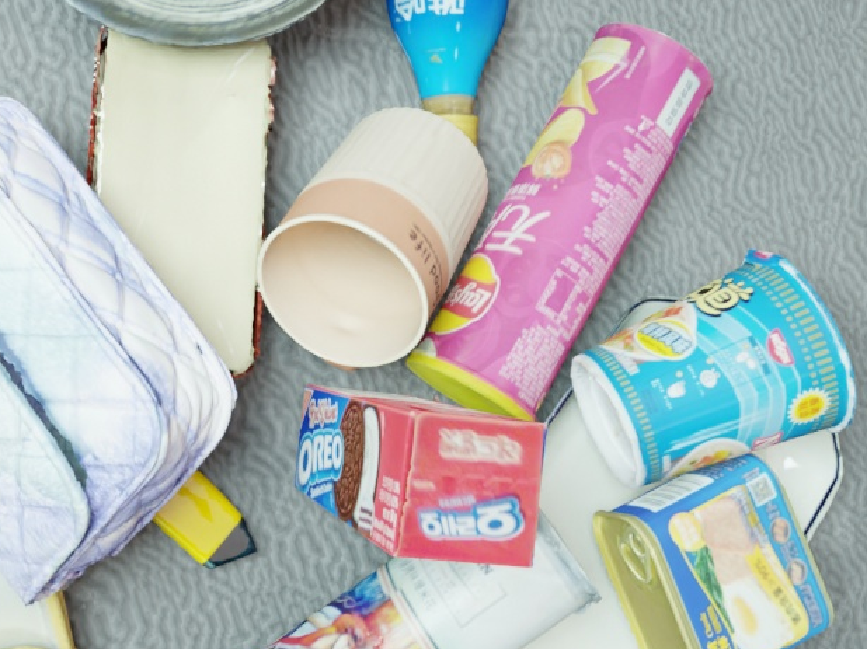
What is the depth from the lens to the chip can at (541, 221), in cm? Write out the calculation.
Edges: (671, 38), (458, 404)
Actual size across the view ≈ 22.0 cm
Size in the image = √((671 - 458)² + (404 - 38)²) = 423 px
Focal length ≈ 1290 px
Distance = focal length · actual size / size in the image = 1290 · 22.0 / 423 = 67.1 cm
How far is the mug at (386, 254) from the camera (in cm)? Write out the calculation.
Edges: (434, 114), (309, 352)
Actual size across the view ≈ 13.0 cm
Size in the image = √((434 - 309)² + (352 - 114)²) = 269 px
Distance = focal length · actual size / size in the image = 1290 · 13.0 / 269 = 62.3 cm
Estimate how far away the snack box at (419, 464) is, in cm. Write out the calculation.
Edges: (296, 463), (539, 493)
Actual size across the view ≈ 10.7 cm
Size in the image = √((539 - 296)² + (493 - 463)²) = 245 px
Distance = focal length · actual size / size in the image = 1290 · 10.7 / 245 = 56.3 cm
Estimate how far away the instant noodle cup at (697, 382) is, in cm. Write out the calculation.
Edges: (594, 442), (835, 321)
Actual size across the view ≈ 13.3 cm
Size in the image = √((835 - 594)² + (442 - 321)²) = 270 px
Distance = focal length · actual size / size in the image = 1290 · 13.3 / 270 = 63.5 cm
